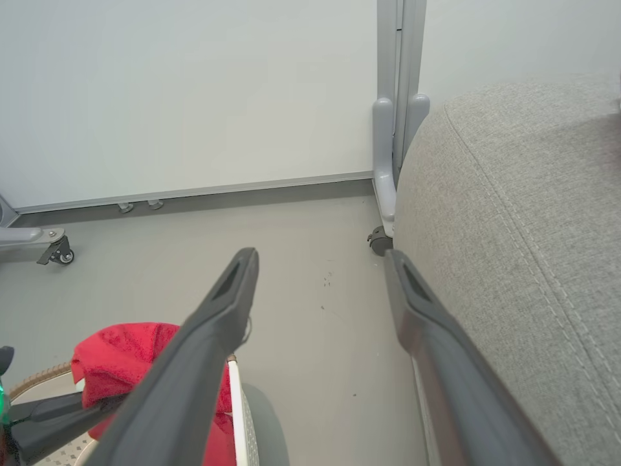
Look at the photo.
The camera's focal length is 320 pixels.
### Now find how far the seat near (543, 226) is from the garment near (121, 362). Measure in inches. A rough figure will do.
12 in

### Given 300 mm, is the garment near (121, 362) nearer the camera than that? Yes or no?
yes

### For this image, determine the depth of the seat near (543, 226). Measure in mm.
193 mm

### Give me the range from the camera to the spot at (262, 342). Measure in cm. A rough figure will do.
55 cm

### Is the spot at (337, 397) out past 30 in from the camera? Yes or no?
no

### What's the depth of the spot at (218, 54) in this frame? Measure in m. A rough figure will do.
0.60 m

